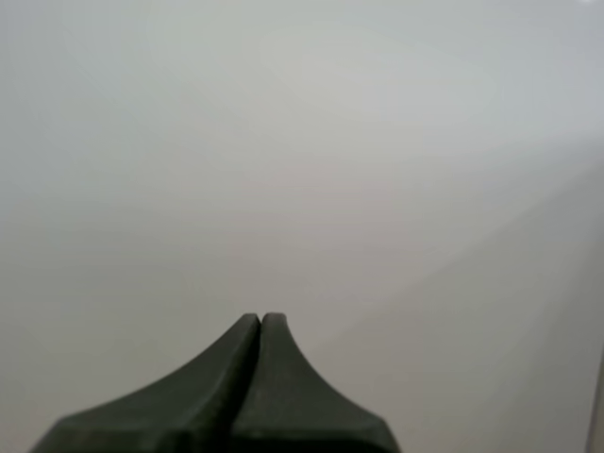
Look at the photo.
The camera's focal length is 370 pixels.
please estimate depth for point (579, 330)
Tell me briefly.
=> 478 mm.
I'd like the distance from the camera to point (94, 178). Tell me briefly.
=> 444 mm, roughly.
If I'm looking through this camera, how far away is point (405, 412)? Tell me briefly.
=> The depth is 496 mm.
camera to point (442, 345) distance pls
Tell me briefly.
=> Somewhere near 480 mm.
